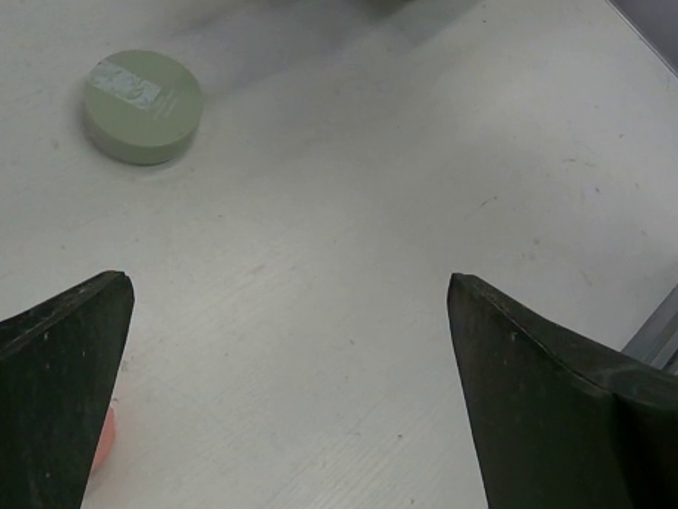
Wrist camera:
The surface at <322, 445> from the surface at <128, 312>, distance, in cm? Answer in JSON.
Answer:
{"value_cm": 23.5}
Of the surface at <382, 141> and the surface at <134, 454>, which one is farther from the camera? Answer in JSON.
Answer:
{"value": "surface at <382, 141>"}
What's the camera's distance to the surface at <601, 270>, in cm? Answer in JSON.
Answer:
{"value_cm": 49.7}
